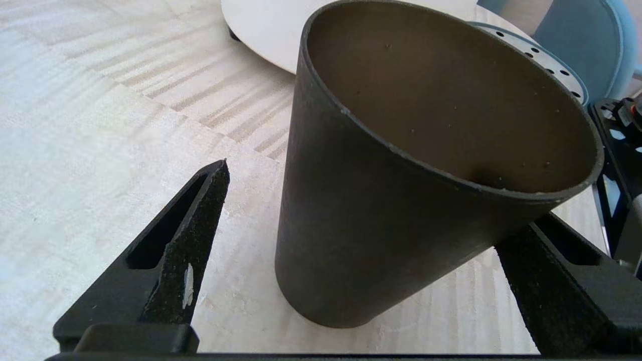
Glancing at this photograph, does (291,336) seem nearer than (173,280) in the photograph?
No

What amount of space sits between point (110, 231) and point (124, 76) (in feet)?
0.437

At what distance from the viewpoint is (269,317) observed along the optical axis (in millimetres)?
153

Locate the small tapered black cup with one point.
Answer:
(401, 200)

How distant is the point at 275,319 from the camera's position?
153mm

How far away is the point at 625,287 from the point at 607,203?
0.405 meters

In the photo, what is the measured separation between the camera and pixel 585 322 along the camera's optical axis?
0.301 feet

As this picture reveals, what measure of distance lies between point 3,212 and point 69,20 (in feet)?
0.630

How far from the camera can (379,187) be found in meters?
0.077

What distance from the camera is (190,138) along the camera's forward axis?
0.214 m

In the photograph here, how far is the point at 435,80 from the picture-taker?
15.8 cm

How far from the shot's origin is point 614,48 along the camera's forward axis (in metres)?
0.612

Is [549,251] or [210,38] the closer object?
[549,251]

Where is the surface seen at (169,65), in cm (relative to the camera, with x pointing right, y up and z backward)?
(-12.0, 9.4, -25.6)

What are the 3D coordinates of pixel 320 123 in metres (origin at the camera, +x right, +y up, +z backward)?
(0.000, 0.015, -0.082)

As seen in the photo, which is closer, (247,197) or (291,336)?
(291,336)

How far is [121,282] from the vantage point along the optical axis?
97mm

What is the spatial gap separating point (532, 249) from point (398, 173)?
0.069m
